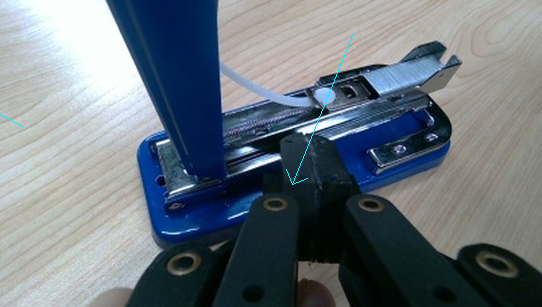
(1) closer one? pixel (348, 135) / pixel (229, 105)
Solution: pixel (348, 135)
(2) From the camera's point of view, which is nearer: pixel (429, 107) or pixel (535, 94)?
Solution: pixel (429, 107)
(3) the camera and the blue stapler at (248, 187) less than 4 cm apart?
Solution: nope
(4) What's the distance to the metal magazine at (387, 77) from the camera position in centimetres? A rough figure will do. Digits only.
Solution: 11
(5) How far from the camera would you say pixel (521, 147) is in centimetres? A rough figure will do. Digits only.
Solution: 14
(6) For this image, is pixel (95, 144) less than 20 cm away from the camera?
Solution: yep
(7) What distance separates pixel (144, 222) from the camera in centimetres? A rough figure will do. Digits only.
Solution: 11
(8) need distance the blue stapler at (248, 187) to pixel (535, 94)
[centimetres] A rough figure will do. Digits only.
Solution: 18
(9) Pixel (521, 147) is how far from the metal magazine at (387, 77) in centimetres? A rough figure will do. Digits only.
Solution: 9
